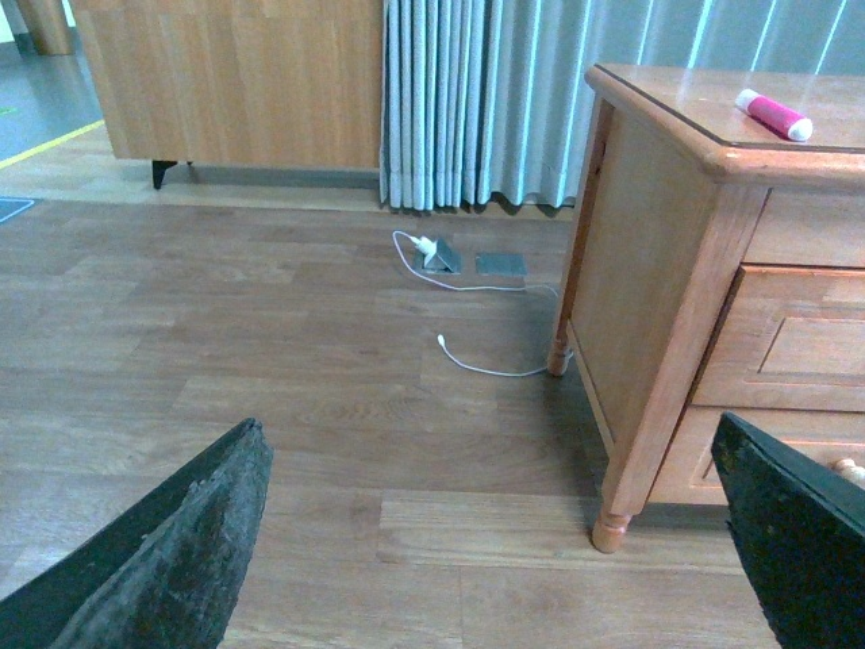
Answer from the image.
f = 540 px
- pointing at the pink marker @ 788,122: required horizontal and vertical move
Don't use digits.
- right by two hundred fifty-four millimetres and up by seven millimetres
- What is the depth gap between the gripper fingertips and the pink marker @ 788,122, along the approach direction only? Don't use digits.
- three hundred thirty-nine millimetres
